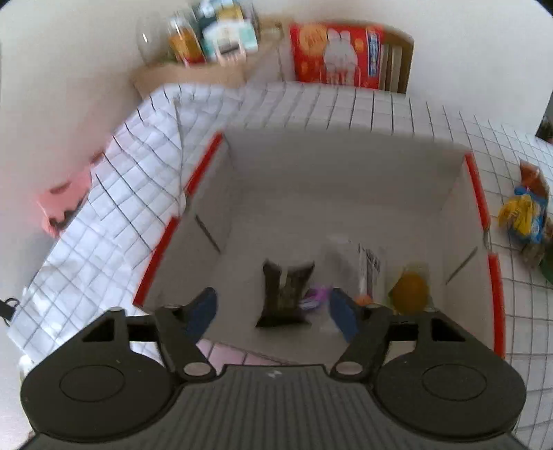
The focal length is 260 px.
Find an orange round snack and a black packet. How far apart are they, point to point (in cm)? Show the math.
Orange round snack: pixel (410, 289), depth ~ 22.4 cm
Black packet: pixel (285, 293), depth ~ 24.4 cm
Gap in the image plane ~ 12.1 cm
Depth gap = 24.4 - 22.4 = 2.0 cm
Total distance = sqrt(gap in the image plane**2 + depth gap**2) = sqrt(12.1**2 + 2.0**2) = 12.3 cm
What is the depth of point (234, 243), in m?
0.318
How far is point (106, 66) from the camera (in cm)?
46.7
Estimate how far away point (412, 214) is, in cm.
29.4
